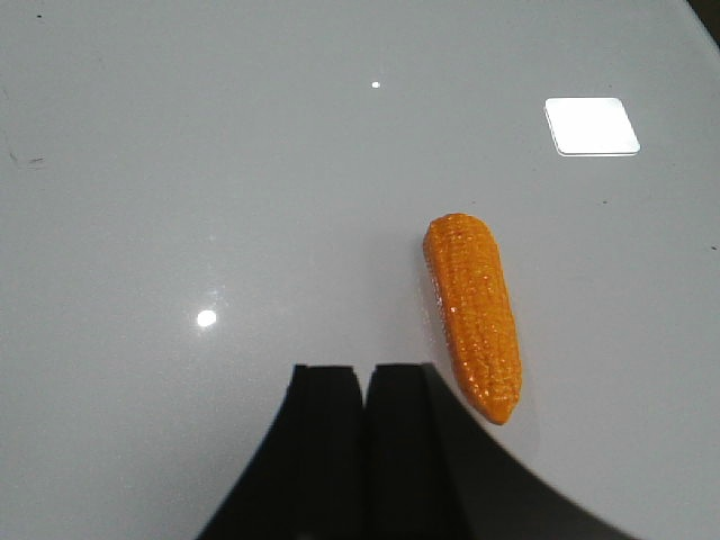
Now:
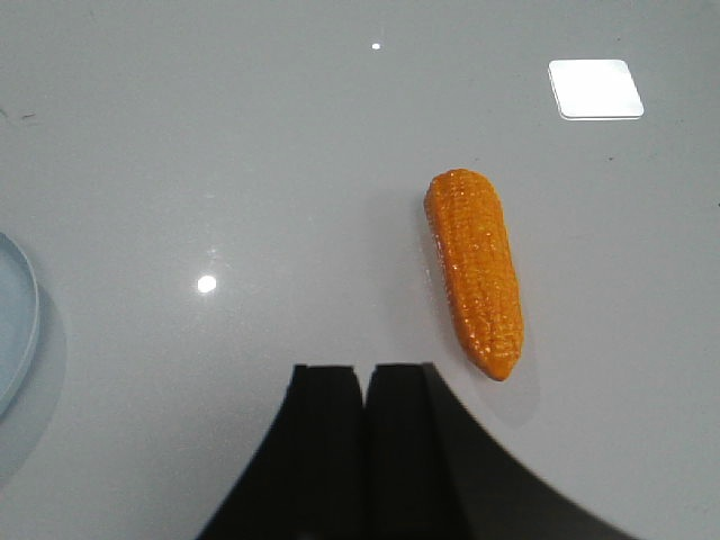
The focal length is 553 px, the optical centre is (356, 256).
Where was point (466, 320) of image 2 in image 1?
[465, 363]
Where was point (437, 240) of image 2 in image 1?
[435, 282]
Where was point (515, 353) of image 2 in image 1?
[514, 397]
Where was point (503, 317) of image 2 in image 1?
[501, 361]
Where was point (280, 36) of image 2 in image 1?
[282, 77]
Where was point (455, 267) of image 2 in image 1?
[453, 310]
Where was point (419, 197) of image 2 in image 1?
[417, 240]
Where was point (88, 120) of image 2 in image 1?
[93, 160]
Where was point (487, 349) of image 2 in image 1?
[486, 392]
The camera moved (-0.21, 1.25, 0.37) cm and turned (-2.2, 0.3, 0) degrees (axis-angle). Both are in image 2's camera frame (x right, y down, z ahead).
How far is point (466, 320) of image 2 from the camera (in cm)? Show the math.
Match in image 1: (465, 363)
Lens distortion: small
Without the rotation = (465, 363) rotated by (2.2, -0.3, 0) degrees = (461, 341)
Disparity in y = 341 - 320 = 21 px
Pixels from centre = 341 - 256 = 85 px
Depth = (focal length × move down - pixels from centre × move ahead) / disparity = (553 × 1.25 - 85 × 0.37) / 21 = (691.25 - 31.45) / 21 = 659.8 / 21 = 31.4 cm
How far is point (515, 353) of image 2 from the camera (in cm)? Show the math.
Match in image 1: (514, 397)
Lens distortion: small
Without the rotation = (514, 397) rotated by (2.2, -0.3, 0) degrees = (509, 374)
Disparity in y = 374 - 353 = 21 px
Pixels from centre = 374 - 256 = 118 px
Depth = (focal length × move down - pixels from centre × move ahead) / disparity = (553 × 1.25 - 118 × 0.37) / 21 = (691.25 - 43.66) / 21 = 647.59 / 21 = 30.8 cm
